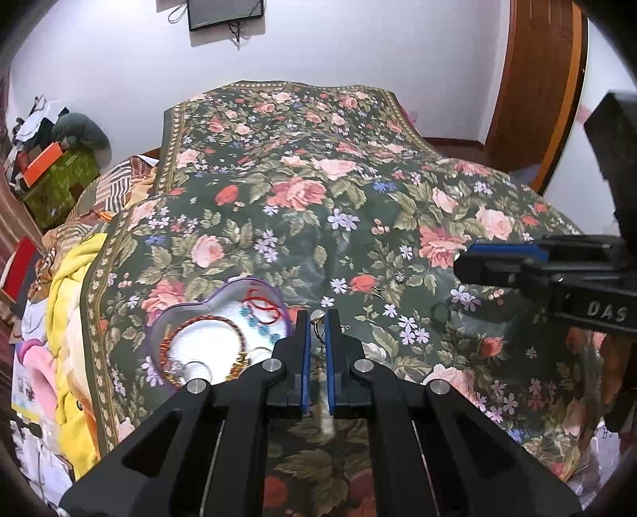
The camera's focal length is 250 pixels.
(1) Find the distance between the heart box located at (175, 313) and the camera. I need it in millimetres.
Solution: Close to 147 millimetres.
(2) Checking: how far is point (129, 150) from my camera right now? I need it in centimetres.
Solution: Maybe 112.2 centimetres.
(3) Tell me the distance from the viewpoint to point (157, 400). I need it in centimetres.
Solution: Somewhere near 12.6 centimetres.
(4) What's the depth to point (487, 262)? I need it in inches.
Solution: Looks like 4.4 inches.
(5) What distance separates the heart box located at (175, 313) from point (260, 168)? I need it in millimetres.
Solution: 199 millimetres
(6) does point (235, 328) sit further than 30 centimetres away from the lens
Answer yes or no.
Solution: no
